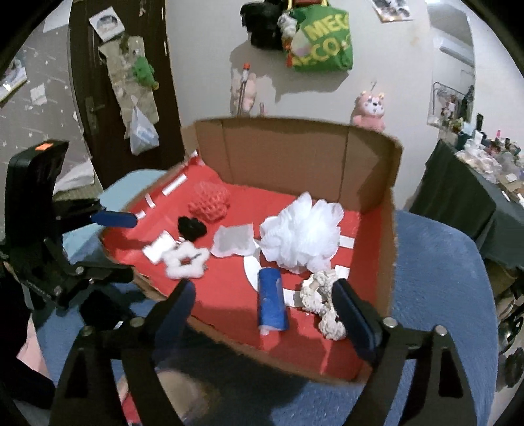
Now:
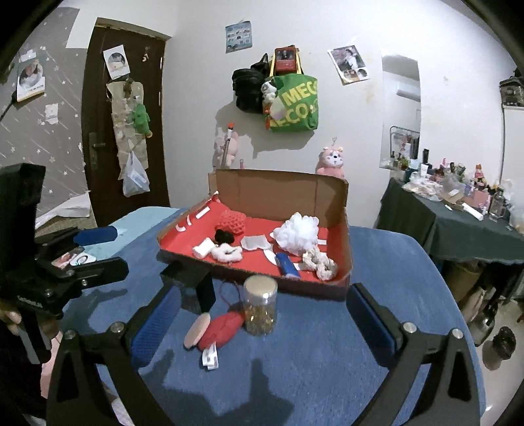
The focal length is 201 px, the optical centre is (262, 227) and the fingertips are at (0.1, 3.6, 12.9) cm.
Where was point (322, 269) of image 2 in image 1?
[331, 319]
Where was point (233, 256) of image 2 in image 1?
[189, 270]
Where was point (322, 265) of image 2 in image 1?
[332, 312]
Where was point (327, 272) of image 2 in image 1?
[337, 327]
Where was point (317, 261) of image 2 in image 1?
[326, 298]
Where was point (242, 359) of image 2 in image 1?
out of view
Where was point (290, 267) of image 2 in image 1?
[274, 307]
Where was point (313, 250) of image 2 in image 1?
[323, 275]
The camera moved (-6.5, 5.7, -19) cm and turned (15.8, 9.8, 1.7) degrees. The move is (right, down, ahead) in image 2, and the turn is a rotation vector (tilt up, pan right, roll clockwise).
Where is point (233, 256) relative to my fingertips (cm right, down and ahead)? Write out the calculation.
Match in image 1: (189, 270)
Lens distortion: small
Without the rotation = (189, 270) rotated by (-15.8, -9.8, -1.7) degrees = (138, 344)
Parallax in x = 138 - 233 = -95 px
Pixels from centre = 138 - 262 = -124 px
Depth = (focal length * move right - pixels from centre * move ahead) / parallax = (201 * (-6.5) - (-124) * (-19)) / (-95) = (-1306.5 - 2356) / (-95) = -3662.5 / (-95) = 38.6 cm
Right of the camera = (x - centre x) * depth / focal length = (233 - 262) * 38.6 / 201 = -5.6 cm
Down from the camera = (y - centre y) * depth / focal length = (256 - 227) * 38.6 / 201 = 5.6 cm
From the fingertips = (right, down, depth) - fingertips = (-5.6, 5.6, 38.6) - (0.1, 3.6, 12.9) = (-5.7, 2.0, 25.7) cm
Would the fingertips close on that exact spot? no
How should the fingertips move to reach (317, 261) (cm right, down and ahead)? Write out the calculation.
Match in image 1: (326, 298)
Lens distortion: small
Without the rotation = (326, 298) rotated by (-15.8, -9.8, -1.7) degrees = (299, 362)
Parallax in y = 362 - 261 = 101 px
Pixels from centre = 362 - 227 = 135 px
Depth = (focal length * move down - pixels from centre * move ahead) / parallax = (201 * 5.7 - 135 * (-19)) / 101 = (1145.7 - (-2565)) / 101 = 3710.7 / 101 = 36.7 cm
Right of the camera ~ 10.4 cm
Down from the camera ~ 6.5 cm
From the fingertips = (right, down, depth) - fingertips = (10.4, 6.5, 36.7) - (0.1, 3.6, 12.9) = (10.3, 2.9, 23.8) cm
Would the fingertips close on that exact spot? no
